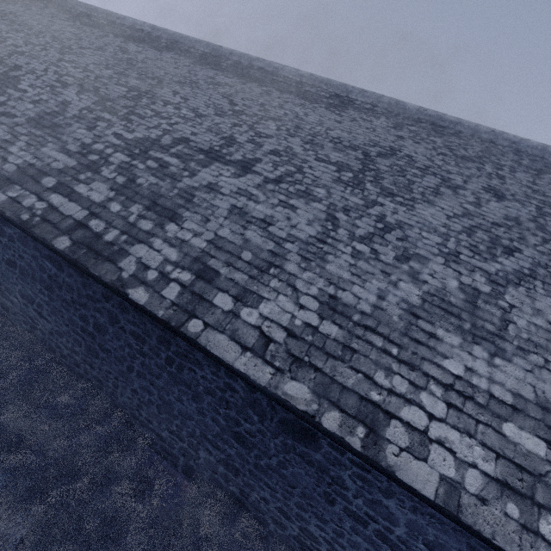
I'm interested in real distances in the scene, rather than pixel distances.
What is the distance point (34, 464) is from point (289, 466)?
3.89m

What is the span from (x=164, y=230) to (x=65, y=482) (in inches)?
171

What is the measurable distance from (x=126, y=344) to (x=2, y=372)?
2678mm

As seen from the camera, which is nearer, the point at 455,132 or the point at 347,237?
the point at 347,237

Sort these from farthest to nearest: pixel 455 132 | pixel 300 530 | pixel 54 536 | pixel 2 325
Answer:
pixel 455 132 → pixel 2 325 → pixel 300 530 → pixel 54 536

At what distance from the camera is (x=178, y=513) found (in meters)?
4.55

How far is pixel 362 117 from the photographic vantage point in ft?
26.9

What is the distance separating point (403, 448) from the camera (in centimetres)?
365

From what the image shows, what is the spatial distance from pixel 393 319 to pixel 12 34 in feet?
53.9

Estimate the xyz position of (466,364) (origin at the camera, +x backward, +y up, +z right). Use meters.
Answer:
(-4.25, -1.38, 2.94)

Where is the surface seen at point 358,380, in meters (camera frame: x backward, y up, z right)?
(-4.09, -1.55, 1.23)

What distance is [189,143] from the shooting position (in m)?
7.11

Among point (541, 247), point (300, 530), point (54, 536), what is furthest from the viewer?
point (541, 247)

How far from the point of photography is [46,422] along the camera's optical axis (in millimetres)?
4824

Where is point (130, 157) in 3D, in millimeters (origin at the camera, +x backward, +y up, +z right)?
(-6688, 2874, -3521)

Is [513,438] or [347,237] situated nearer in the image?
[513,438]

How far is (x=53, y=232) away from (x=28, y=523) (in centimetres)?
459

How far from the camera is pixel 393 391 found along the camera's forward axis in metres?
4.02

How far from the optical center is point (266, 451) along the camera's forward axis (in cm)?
441

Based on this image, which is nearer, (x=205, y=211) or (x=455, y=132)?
(x=205, y=211)

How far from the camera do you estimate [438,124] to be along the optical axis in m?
8.02

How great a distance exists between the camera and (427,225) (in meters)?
5.73

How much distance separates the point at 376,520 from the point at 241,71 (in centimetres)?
1241
